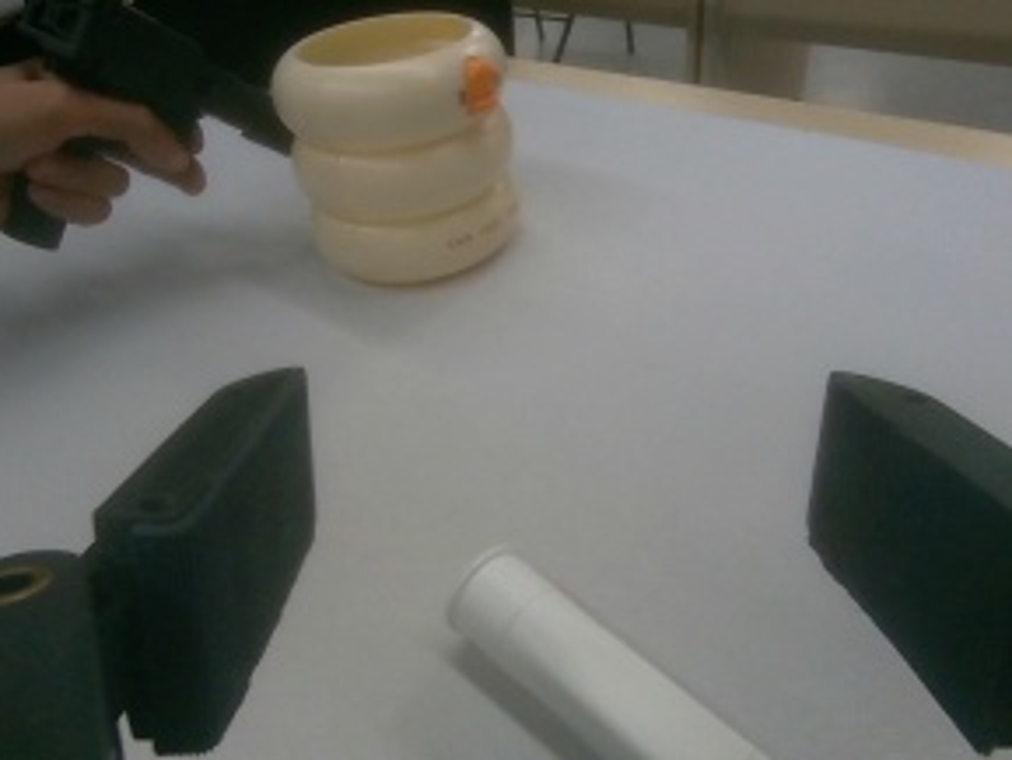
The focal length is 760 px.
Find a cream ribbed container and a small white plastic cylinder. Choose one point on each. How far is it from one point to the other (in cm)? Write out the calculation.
Cream ribbed container: at (386, 82), depth: about 31.2 cm
Small white plastic cylinder: at (660, 740), depth: about 16.2 cm
Offset across the image: about 21.1 cm
Depth offset = 31.2 - 16.2 = 15.0 cm
Distance = sqrt(offset across the image^2 + depth offset^2) = sqrt(21.1^2 + 15.0^2) = 25.9 cm
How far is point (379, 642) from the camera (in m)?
0.212
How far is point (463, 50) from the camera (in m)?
0.319
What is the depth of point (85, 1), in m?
0.292
